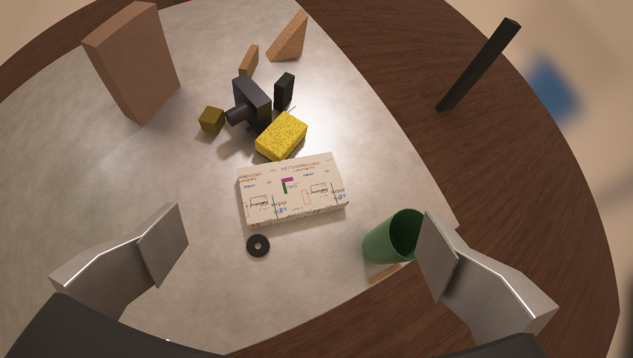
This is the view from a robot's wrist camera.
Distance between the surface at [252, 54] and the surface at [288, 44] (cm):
11 cm
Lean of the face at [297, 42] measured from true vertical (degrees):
0°
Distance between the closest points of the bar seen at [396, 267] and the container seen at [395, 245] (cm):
1 cm
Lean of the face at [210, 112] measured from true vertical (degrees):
90°
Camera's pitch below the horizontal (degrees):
64°
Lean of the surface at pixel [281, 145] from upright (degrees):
90°
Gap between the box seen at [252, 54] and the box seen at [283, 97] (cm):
9 cm
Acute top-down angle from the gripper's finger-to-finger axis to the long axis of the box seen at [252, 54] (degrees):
85°
